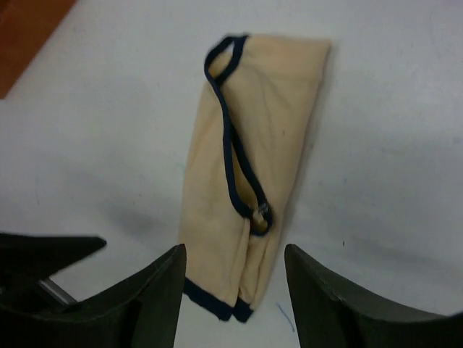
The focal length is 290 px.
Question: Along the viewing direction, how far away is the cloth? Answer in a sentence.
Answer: The cloth appears at a camera distance of 8.0 inches.

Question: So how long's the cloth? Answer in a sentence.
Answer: The physical length of the cloth comes to roughly 9.1 inches.

